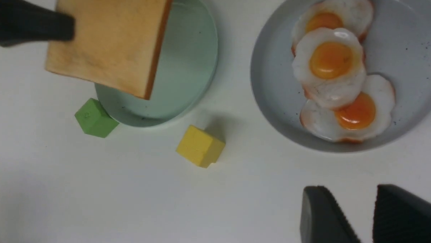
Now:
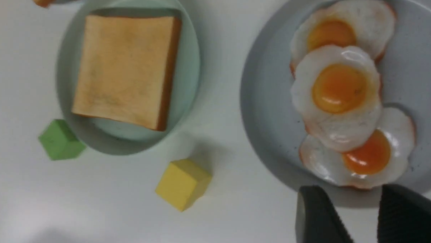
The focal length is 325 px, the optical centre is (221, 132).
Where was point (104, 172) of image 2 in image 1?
[128, 148]
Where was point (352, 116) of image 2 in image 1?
[342, 79]
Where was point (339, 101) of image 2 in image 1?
[332, 70]
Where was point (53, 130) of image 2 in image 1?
[89, 107]
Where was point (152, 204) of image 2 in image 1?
[170, 173]
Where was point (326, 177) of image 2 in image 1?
[324, 136]
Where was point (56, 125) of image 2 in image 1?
[91, 103]
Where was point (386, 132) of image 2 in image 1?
[371, 94]
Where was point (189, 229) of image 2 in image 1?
[202, 193]
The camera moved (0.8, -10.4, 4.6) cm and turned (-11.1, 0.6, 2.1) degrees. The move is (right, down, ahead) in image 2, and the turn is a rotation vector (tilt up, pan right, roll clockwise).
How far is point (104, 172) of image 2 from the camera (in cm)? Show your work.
Same point in image 1: (128, 148)
Lens distortion: small
With the camera's turn undone = (128, 148) rotated by (11.1, -0.6, -2.1) degrees = (123, 88)
Parallax in y = 88 - 172 = -84 px
Pixels from centre = 88 - 132 = -44 px
Depth = (focal length * move down - pixels from centre * move ahead) / parallax = (325 * (-10.4) - (-44) * 4.6) / (-84) = (-3380 - (-202.4)) / (-84) = -3177.6 / (-84) = 37.8 cm
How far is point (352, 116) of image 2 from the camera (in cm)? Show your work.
Same point in image 1: (342, 79)
Lens distortion: small
With the camera's turn undone = (342, 79) rotated by (11.1, -0.6, -2.1) degrees = (341, 7)
Parallax in y = 7 - 116 = -109 px
Pixels from centre = 7 - 132 = -125 px
Depth = (focal length * move down - pixels from centre * move ahead) / parallax = (325 * (-10.4) - (-125) * 4.6) / (-109) = (-3380 - (-575)) / (-109) = -2805 / (-109) = 25.7 cm
